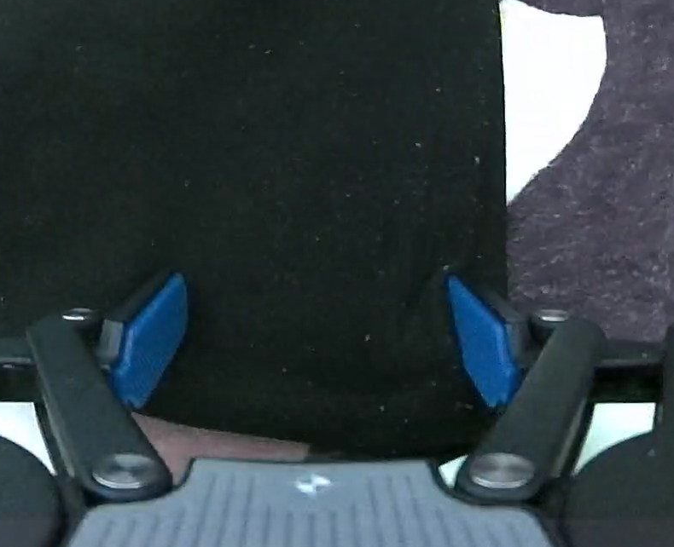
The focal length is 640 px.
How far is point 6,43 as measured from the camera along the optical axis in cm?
15.2

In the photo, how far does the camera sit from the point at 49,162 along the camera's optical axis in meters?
0.158

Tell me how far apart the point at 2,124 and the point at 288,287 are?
0.091 metres

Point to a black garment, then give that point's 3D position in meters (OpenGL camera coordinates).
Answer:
[148,20], at (-0.051, 0.067, -0.155)

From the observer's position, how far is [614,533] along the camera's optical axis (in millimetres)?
56

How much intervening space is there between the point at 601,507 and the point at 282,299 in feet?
0.356

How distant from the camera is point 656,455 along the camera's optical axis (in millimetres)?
66

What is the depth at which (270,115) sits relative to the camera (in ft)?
0.534

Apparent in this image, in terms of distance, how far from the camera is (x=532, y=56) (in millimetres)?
194

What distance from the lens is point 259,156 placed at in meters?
0.161

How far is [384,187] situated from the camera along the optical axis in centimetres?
16.8

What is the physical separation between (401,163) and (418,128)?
0.012 m

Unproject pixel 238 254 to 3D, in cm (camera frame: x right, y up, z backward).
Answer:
(-2.5, 0.5, -15.8)

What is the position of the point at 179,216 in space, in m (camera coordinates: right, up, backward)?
(-0.040, 0.014, -0.158)

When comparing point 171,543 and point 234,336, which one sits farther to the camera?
point 234,336

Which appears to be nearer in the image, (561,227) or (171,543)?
(171,543)

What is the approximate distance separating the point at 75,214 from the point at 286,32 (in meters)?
0.076
